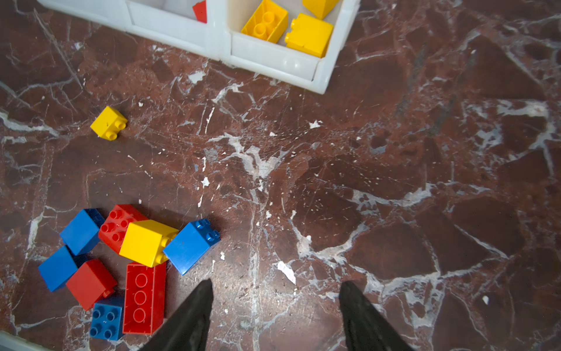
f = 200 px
[request] How long is a straight line from the fingertips to the blue brick located at (x=195, y=239)? I need it in metres. Tell me briefly.
[reply] approx 0.127 meters
